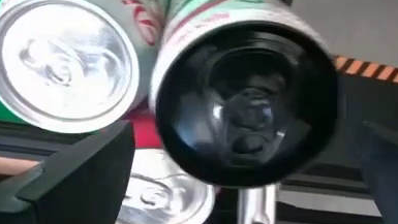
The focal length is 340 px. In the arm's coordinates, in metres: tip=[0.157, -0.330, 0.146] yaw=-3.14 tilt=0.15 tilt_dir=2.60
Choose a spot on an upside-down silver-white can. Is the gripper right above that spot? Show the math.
Upside-down silver-white can: at (245, 99)
Going straight down, the gripper lands at: (246, 135)
Offset right in the image ≈ -0.003 m
Offset up in the image ≈ 0.019 m
Image right, in the arm's axes = (cos(yaw), sin(yaw)) = (cos(-3.14), sin(-3.14)) = (-1.000, -0.002)
Image up, in the arm's axes = (-sin(yaw), cos(yaw)) = (0.002, -1.000)
Move = offset right × image right + offset up × image up = -0.003 × (-1.000, -0.002) + 0.019 × (0.002, -1.000) = (0.003, -0.019) m
Target = tip + move = (0.157, -0.330) + (0.003, -0.019) = (0.160, -0.349) m
Length of the move = √(0.003² + (-0.019)²) = 0.019 m
Lined up (within 0.02 m)? 0.019 < 0.02, so yes
